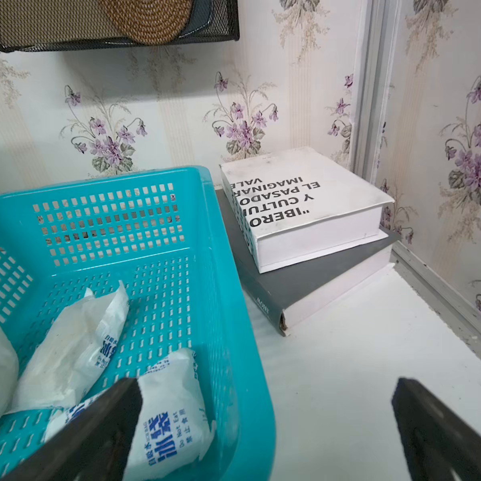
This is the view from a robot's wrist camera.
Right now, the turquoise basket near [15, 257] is 0.361 m from the gripper tips.
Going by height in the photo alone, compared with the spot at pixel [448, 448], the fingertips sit higher.
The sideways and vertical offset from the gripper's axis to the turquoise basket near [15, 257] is 0.289 m to the left and 0.070 m down.
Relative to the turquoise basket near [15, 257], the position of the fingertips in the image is lower.
